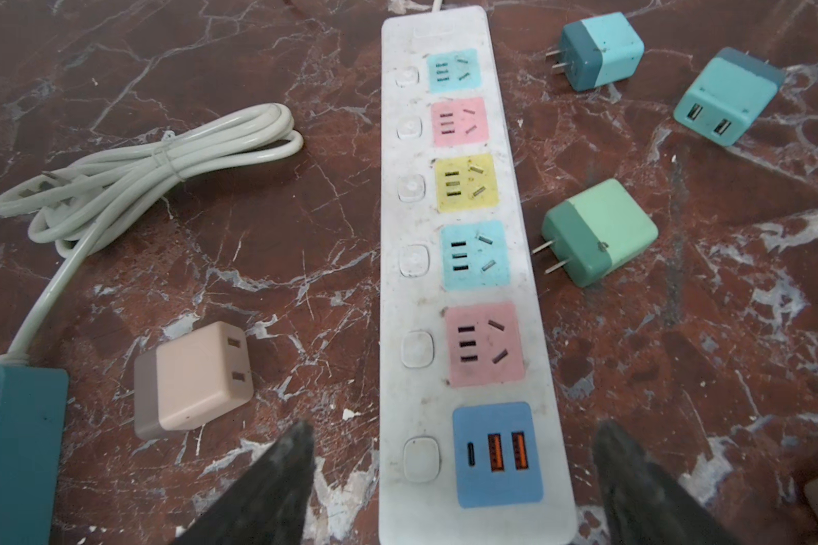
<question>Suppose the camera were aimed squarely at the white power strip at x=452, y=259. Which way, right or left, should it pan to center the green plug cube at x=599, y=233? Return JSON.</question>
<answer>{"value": "right"}</answer>
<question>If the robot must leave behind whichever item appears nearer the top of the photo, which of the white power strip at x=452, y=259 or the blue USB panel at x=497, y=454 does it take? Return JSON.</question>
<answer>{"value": "the blue USB panel"}</answer>
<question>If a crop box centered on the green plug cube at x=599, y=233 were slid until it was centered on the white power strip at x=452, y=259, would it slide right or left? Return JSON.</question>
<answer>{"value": "left"}</answer>
